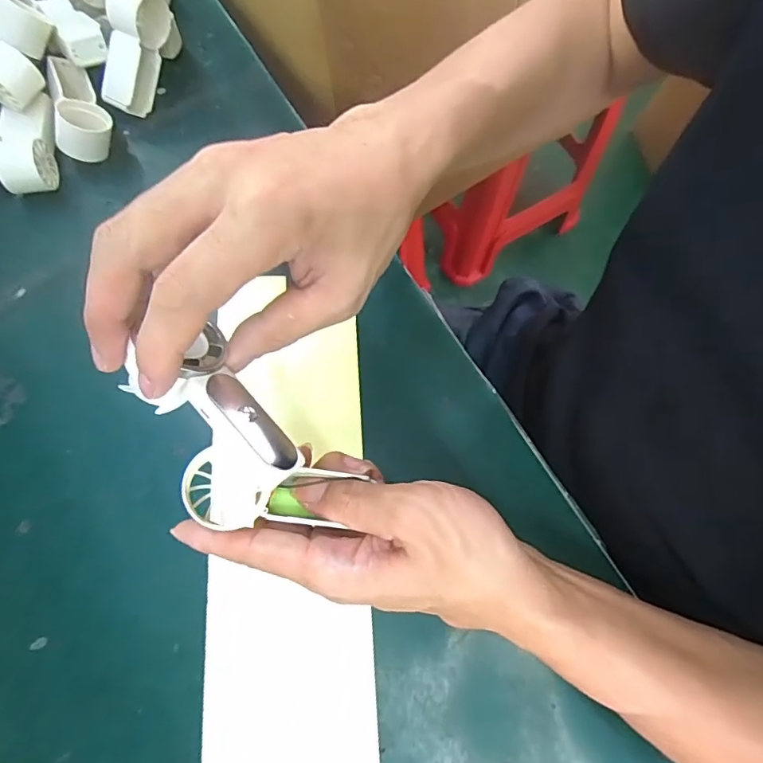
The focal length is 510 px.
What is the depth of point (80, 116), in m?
0.417
